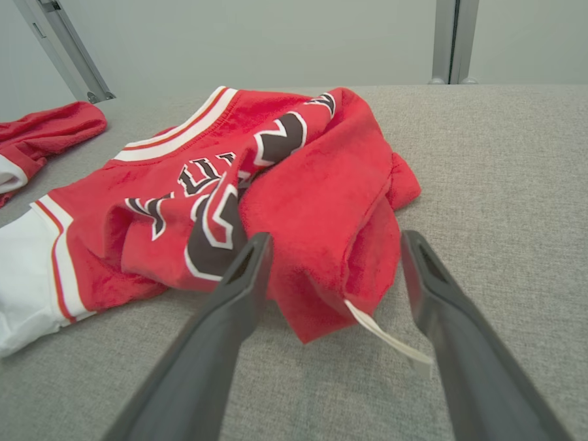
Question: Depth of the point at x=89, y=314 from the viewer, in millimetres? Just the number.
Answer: 206

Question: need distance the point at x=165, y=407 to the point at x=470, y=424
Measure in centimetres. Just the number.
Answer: 5.6

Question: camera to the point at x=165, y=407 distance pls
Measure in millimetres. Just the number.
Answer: 58

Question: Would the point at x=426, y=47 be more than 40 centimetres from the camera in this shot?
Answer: yes

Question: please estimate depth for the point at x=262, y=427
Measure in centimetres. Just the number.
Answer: 14.7

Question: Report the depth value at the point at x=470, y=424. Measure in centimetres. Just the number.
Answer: 5.8

